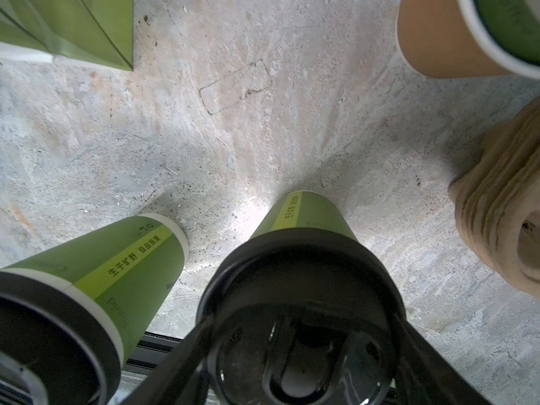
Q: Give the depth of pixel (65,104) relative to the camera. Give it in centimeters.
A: 20.0 cm
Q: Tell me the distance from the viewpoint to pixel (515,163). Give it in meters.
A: 0.102 m
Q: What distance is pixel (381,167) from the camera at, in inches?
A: 6.8 in
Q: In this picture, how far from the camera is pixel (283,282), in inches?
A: 3.1 in
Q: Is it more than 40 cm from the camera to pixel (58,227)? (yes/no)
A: no
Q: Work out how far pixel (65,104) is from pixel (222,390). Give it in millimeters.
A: 225 mm
